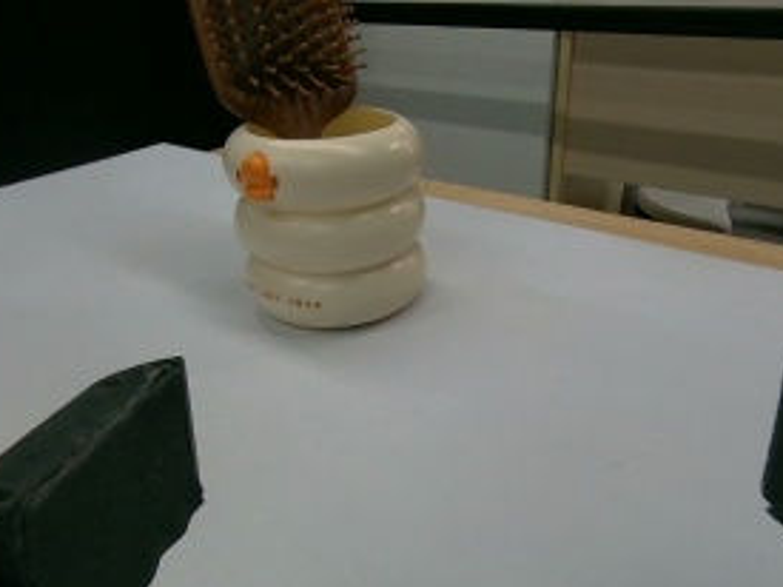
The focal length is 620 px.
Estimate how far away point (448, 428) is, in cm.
26.1
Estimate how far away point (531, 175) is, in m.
1.569
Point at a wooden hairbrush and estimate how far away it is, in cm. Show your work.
Position in the image: (280, 52)
Endpoints: (209, 69), (354, 69)
Size in the image = 354 - 209 = 145 px
Physical size ≈ 7.3 cm
Distance from the camera = focal length × physical size / size in the image = 620 × 7.3 / 145 = 31.2 cm
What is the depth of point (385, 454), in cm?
24.8
